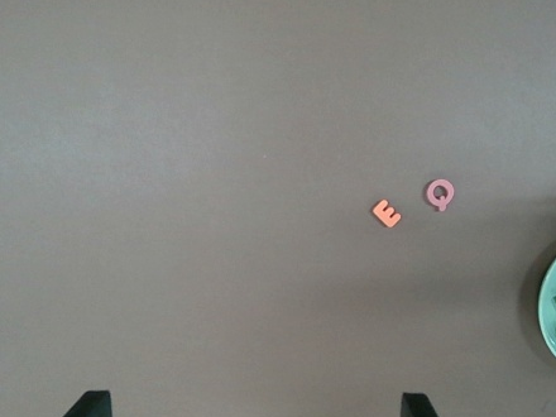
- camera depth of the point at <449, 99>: 23.4 inches
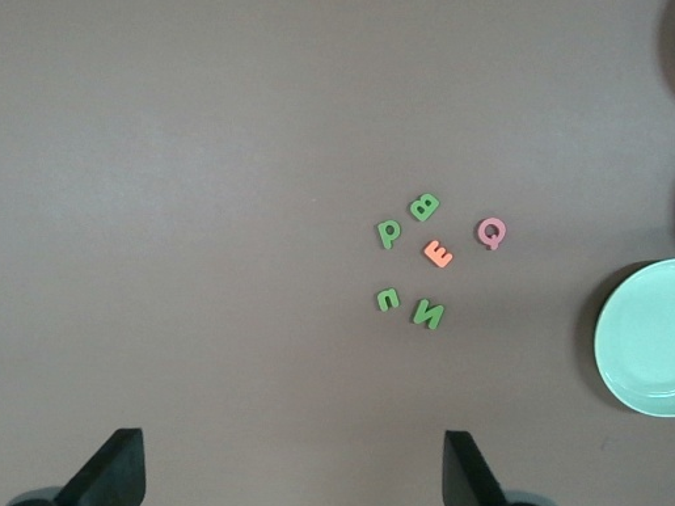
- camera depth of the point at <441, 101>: 24.1 inches
